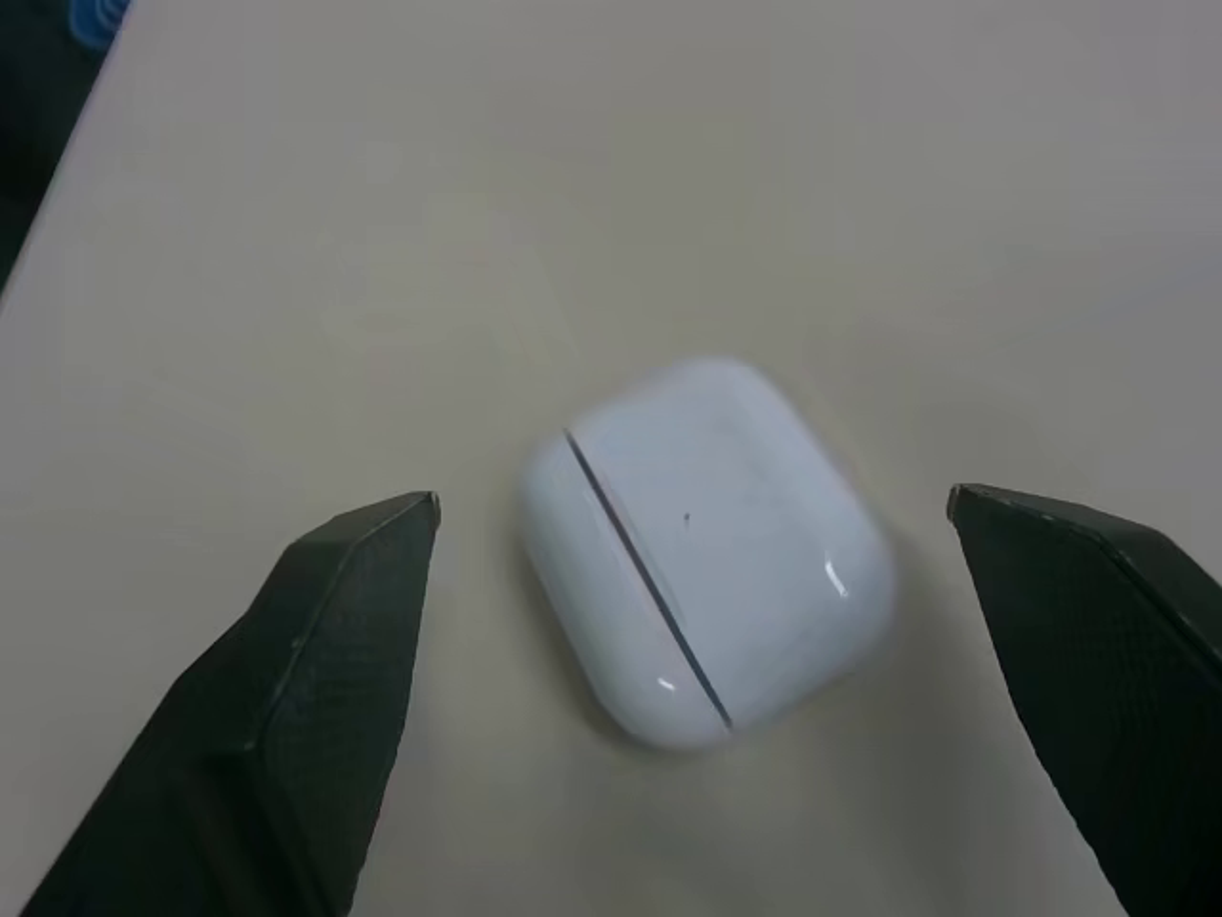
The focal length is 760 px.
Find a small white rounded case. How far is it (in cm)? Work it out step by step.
Location: (715, 568)
Endpoints: (618, 399), (789, 704)
Size in the image = sqrt((789 - 618)**2 + (704 - 399)**2) = 350 px
Actual size ~ 4.8 cm
Depth = focal length * actual size / size in the image = 760 * 4.8 / 350 = 10.4 cm
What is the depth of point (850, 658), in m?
0.093
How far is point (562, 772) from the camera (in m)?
0.102
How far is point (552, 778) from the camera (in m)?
0.102
